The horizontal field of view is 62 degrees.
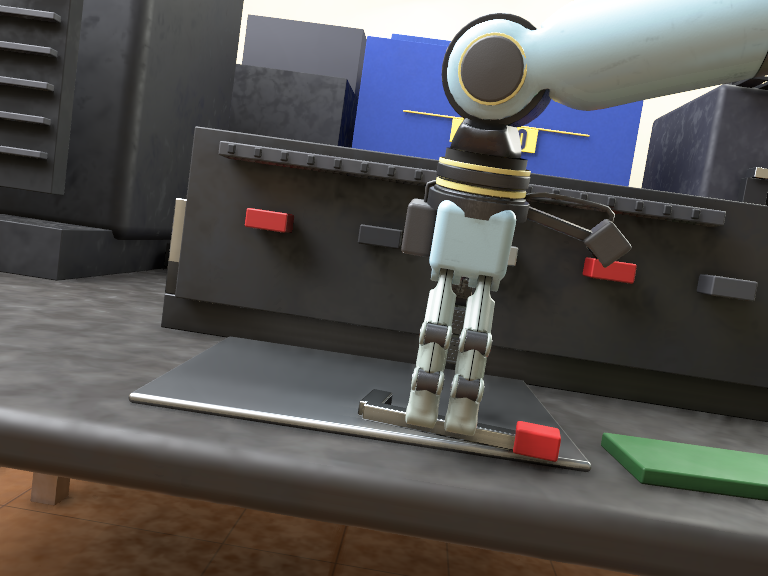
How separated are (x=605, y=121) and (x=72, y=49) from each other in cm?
123.2

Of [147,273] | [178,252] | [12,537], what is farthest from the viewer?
[12,537]

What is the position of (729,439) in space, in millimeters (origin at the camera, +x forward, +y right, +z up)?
(605, 325, -142)

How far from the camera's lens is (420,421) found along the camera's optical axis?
1.369 ft

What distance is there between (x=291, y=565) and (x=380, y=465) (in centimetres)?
137.8

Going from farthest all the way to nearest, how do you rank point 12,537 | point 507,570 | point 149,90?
point 507,570, point 12,537, point 149,90

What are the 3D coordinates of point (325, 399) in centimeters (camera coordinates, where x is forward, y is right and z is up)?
(51.0, -4.6, -8.8)

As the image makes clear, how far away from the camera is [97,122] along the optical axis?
1114mm

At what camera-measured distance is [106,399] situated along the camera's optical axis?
45.6 centimetres

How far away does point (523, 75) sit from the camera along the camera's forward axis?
1.272ft

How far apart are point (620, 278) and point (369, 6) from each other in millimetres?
2458

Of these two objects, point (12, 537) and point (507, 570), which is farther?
point (507, 570)

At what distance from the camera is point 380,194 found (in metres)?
0.69

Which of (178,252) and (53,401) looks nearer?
(53,401)

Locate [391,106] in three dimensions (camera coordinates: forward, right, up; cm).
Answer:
(166.9, 1.9, 47.1)

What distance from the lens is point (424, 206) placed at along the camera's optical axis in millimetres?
439

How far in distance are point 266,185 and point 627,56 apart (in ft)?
1.40

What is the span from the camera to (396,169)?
2.165ft

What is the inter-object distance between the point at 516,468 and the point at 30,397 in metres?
0.33

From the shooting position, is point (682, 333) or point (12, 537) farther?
point (12, 537)

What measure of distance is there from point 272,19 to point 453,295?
184.0cm

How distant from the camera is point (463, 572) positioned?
5.639 ft

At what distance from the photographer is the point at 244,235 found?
2.319ft
